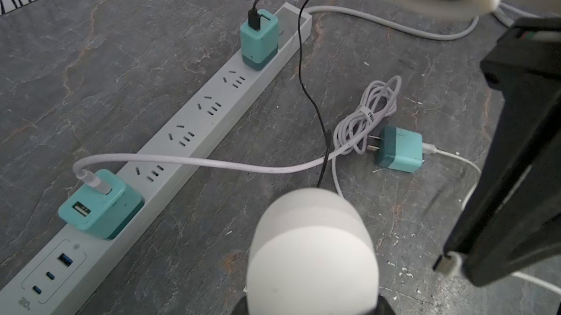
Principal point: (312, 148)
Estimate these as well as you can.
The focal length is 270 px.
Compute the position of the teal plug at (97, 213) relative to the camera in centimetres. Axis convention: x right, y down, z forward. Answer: (-15.1, 3.9, 18.8)
